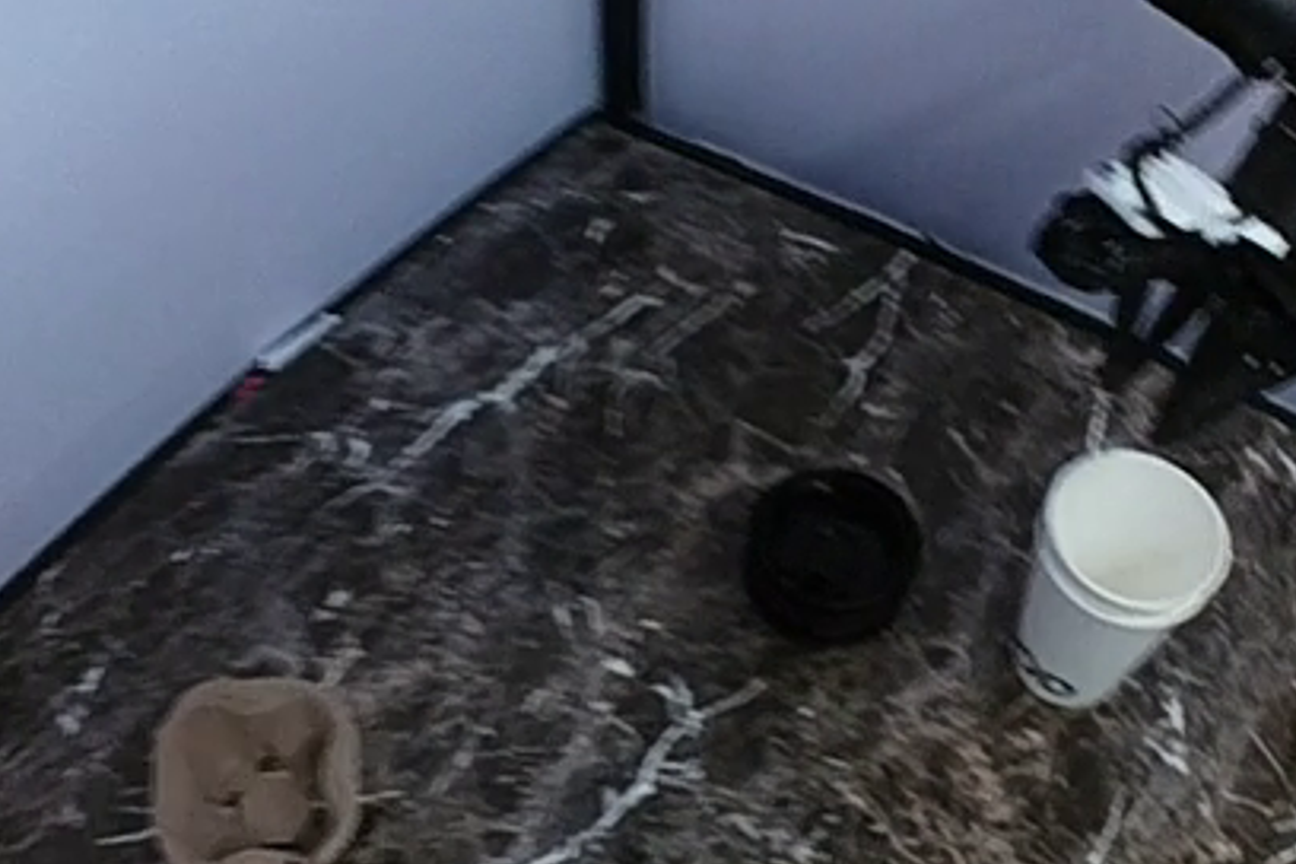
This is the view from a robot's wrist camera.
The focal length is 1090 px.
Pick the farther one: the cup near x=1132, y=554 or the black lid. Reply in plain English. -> Looks like the black lid.
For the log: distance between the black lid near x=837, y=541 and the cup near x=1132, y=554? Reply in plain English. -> Around 0.165 meters.
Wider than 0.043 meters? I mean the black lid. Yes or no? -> Yes.
